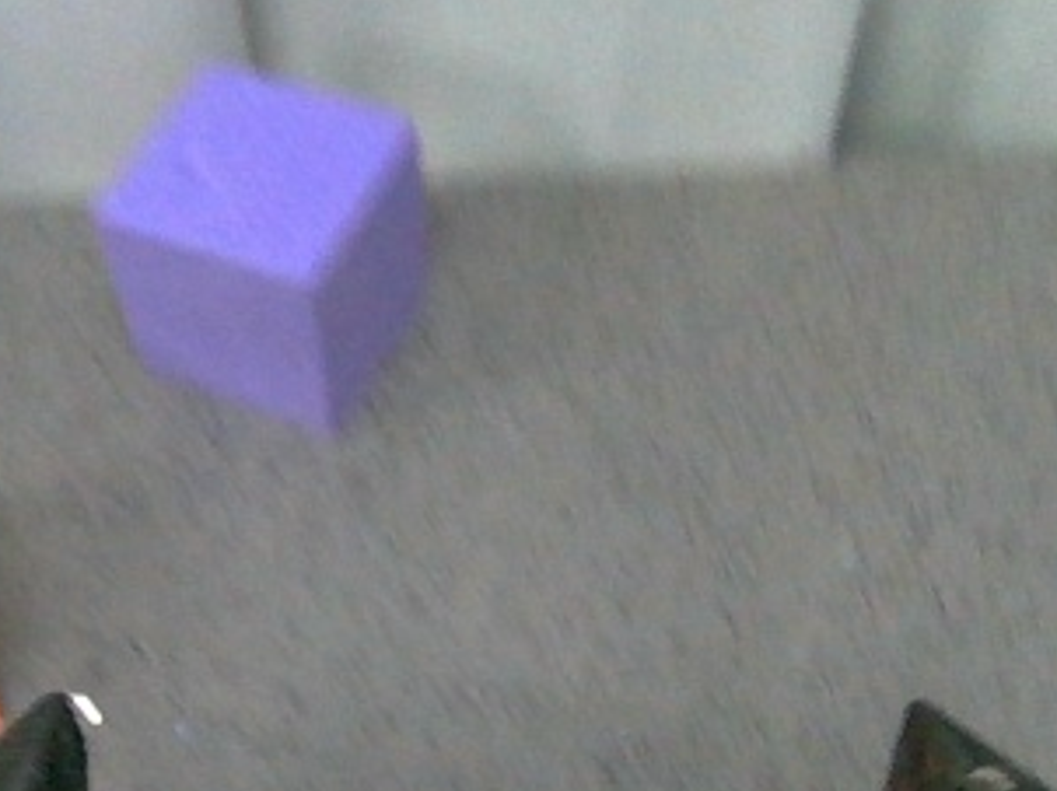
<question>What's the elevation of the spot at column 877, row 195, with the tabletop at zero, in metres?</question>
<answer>It's 0.000 meters up.</answer>
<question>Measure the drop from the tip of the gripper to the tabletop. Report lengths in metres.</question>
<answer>The drop is 0.204 meters.</answer>
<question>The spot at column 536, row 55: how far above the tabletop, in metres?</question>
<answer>Its height is 0.053 meters.</answer>
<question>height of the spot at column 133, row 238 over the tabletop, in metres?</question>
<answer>Its height is 0.056 meters.</answer>
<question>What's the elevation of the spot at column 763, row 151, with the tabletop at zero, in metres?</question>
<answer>It's 0.020 meters up.</answer>
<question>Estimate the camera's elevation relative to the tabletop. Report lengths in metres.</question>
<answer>The camera is at 0.299 meters.</answer>
